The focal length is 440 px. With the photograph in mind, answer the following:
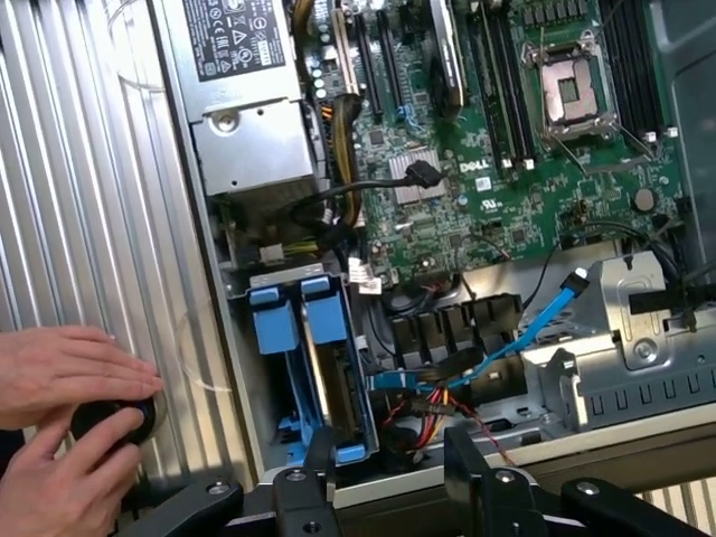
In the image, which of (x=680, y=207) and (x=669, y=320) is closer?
(x=669, y=320)

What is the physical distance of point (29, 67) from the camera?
414 millimetres

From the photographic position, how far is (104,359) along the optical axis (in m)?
0.384

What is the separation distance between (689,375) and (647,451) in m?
0.111

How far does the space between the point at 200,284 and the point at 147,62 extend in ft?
0.717

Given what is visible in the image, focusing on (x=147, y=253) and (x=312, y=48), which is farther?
(x=147, y=253)

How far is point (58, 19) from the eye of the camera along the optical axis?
1.356 feet

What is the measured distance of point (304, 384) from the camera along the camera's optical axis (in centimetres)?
29.2

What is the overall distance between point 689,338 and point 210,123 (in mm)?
373

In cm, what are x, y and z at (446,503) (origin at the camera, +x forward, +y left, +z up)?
(25.5, -5.2, -13.4)

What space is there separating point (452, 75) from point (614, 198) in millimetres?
205

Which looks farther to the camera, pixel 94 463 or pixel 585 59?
pixel 585 59

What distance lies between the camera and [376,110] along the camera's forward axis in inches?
15.45

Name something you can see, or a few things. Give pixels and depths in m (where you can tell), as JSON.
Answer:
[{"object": "black-and-white sticker", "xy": [228, 40], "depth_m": 0.250}, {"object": "green board", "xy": [502, 189], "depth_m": 0.408}, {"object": "grey sheet-metal power supply", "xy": [252, 145], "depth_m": 0.254}, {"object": "disk", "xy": [323, 386], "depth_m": 0.273}, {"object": "ribbed metal worktop", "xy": [90, 169], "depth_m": 0.419}, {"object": "light blue flat cable", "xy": [539, 322]}]

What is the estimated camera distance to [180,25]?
24.8 centimetres

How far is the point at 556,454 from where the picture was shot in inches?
10.17

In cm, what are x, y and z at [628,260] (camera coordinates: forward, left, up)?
(32.8, -20.4, 1.0)

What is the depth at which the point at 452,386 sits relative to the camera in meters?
0.311
